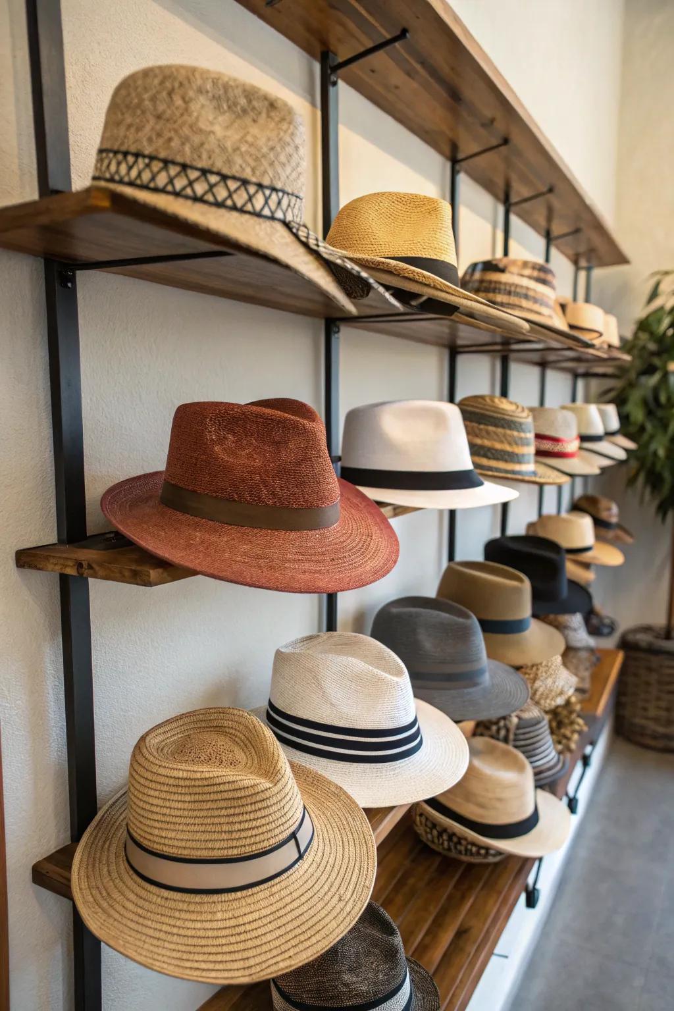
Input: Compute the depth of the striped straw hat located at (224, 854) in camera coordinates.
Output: Roughly 100.4 cm.
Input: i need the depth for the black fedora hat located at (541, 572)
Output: Maybe 231.1 cm.
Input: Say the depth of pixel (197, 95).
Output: It's about 83.2 cm away.
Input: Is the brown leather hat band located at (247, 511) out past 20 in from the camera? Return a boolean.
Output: true
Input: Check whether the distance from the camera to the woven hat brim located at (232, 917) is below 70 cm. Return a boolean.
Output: false
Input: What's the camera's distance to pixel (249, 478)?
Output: 102.6 cm from the camera.
